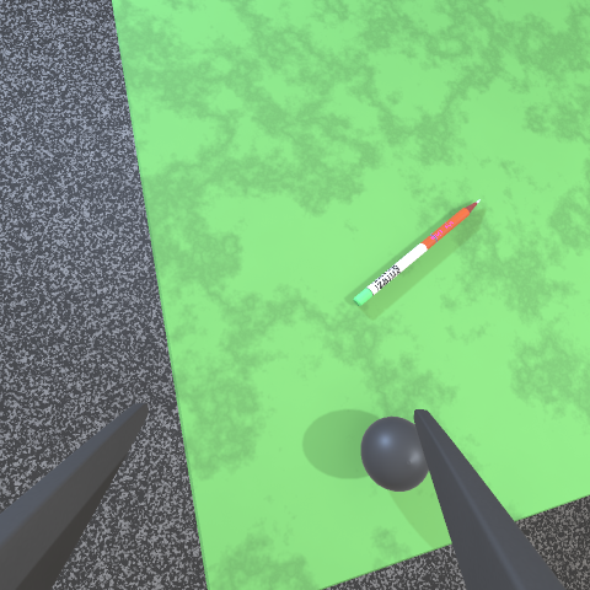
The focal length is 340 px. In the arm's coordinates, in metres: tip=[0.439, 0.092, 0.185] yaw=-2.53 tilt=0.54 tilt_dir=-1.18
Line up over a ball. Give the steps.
Ball: at (393, 454)
Going straight down, the gripper lands at: (273, 385)
Gap right in the image ~ 0.064 m
Gap up in the image ~ -0.032 m
Image right, in the arm's axes = (cos(yaw), sin(yaw)) = (cos(-2.53), sin(-2.53)) = (-0.819, -0.574)
Image up, in the arm's axes = (-sin(yaw), cos(yaw)) = (0.574, -0.819)
Move = gap right * image right + gap up * image up = 0.064 * (-0.819, -0.574) + (-0.032) * (0.574, -0.819) = (-0.071, -0.011) m
Target = tip + move = (0.439, 0.092) + (-0.071, -0.011) = (0.368, 0.081) m
Distance to move = sqrt((-0.071)**2 + (-0.011)**2) = 0.072 m
Lined up before moving (within 0.02 m)? 0.072 >= 0.02, so no
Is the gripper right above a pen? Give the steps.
Pen: at (413, 255)
Going straight down, the gripper lands at: (273, 385)
Gap right in the image ~ 0.093 m
Gap up in the image ~ 0.090 m
Image right, in the arm's axes = (cos(yaw), sin(yaw)) = (cos(-2.53), sin(-2.53)) = (-0.819, -0.574)
Image up, in the arm's axes = (-sin(yaw), cos(yaw)) = (0.574, -0.819)
Move = gap right * image right + gap up * image up = 0.093 * (-0.819, -0.574) + 0.090 * (0.574, -0.819) = (-0.025, -0.127) m
Target = tip + move = (0.439, 0.092) + (-0.025, -0.127) = (0.414, -0.035) m
Distance to move = sqrt((-0.025)**2 + (-0.127)**2) = 0.129 m
Lined up (within 0.02 m)? 0.129 >= 0.02, so no
